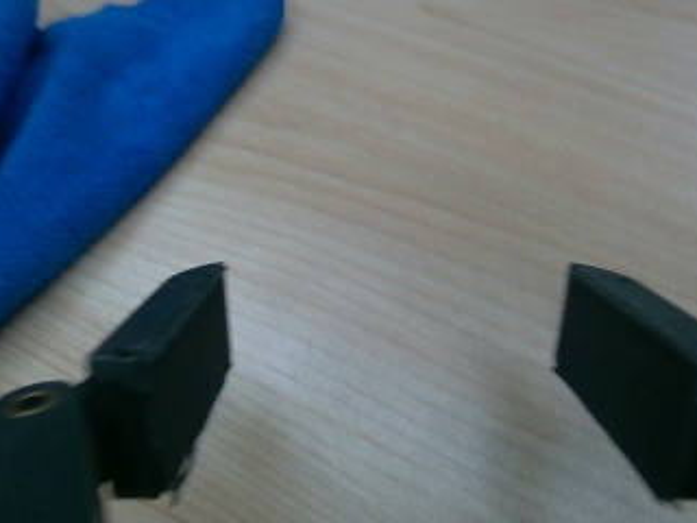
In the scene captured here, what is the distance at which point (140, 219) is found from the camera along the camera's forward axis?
5.94 inches

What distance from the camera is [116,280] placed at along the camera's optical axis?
0.140m

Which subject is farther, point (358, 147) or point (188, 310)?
point (358, 147)

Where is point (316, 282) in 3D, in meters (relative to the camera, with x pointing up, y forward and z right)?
(-0.006, 0.137, -0.009)

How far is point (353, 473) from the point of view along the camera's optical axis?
0.110 meters

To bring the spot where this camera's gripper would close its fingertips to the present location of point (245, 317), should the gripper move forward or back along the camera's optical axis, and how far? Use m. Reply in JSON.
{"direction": "forward", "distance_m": 0.020}

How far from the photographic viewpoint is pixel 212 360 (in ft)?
0.270

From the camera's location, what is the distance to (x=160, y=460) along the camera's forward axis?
0.064m

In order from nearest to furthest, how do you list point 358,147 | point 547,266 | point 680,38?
1. point 547,266
2. point 358,147
3. point 680,38

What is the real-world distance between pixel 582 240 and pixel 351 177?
0.074 meters

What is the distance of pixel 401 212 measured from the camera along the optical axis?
14.9 cm

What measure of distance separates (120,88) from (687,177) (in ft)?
0.646

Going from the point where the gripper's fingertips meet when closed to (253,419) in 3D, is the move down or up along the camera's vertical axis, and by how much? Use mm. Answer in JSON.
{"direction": "down", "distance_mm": 33}

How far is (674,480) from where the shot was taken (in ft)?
0.215

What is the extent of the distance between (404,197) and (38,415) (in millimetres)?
116

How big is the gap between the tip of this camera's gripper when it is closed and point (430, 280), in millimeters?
27

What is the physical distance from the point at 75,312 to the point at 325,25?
0.149 meters

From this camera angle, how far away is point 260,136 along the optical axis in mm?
168

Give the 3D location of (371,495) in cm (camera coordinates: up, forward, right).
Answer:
(-5.4, 10.8, 0.5)

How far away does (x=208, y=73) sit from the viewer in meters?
0.174

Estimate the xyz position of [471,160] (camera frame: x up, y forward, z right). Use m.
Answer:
(0.034, 0.158, 0.041)

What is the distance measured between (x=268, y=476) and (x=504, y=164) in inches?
4.65

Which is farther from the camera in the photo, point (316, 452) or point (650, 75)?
point (650, 75)

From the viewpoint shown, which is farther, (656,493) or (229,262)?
(229,262)

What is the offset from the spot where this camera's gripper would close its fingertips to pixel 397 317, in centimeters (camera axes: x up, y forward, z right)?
(-0.9, 1.8, 0.3)

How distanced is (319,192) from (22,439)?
11.1 centimetres

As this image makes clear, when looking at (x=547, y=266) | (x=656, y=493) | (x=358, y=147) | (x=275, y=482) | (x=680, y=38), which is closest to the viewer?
(x=656, y=493)
